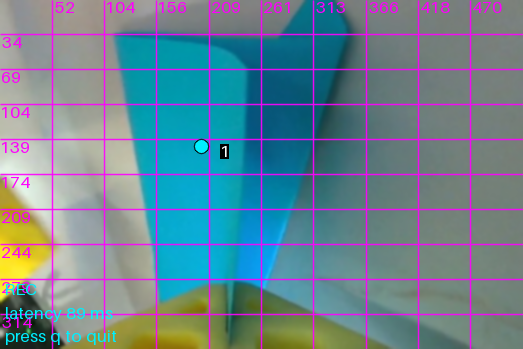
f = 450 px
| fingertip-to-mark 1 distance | 4 centimetres |
